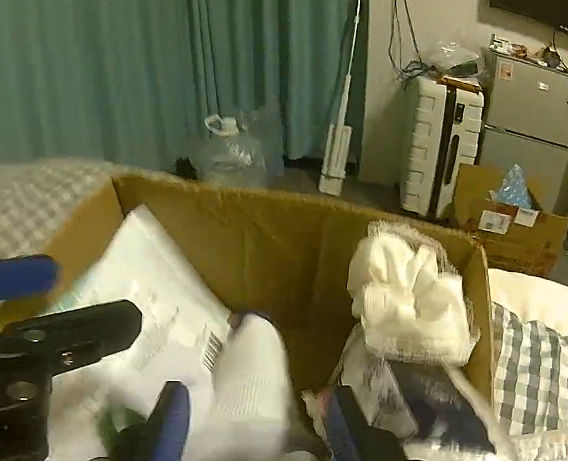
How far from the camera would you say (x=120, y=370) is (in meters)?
0.161

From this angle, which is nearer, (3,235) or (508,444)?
(508,444)

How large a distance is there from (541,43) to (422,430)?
192.5 centimetres

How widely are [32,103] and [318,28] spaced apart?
4.278 feet

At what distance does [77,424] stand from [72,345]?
0.073 m

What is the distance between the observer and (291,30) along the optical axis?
5.702 ft

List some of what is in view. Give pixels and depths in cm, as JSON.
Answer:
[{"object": "printed packet", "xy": [408, 393], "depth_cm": 10.7}, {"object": "white plastic mailer bag", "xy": [143, 283], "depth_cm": 19.4}, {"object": "cream gauze cloth", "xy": [408, 303], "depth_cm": 14.6}, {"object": "open cardboard box", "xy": [260, 225], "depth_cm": 21.3}]

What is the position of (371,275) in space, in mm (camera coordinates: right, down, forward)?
(37, 18, 163)

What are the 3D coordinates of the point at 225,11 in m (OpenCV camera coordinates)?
(-0.267, -1.110, 1.770)

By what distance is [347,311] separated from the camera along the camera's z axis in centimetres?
23.4

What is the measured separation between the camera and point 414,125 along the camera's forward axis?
4.654 ft

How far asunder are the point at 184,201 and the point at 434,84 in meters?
1.346

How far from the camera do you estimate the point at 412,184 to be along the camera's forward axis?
1.557 meters

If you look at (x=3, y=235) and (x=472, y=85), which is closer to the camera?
(x=3, y=235)

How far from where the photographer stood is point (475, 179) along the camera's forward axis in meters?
1.403

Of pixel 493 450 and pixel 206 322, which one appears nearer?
pixel 493 450

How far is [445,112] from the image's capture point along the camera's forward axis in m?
1.346

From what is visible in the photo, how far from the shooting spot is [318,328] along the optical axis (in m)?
0.249
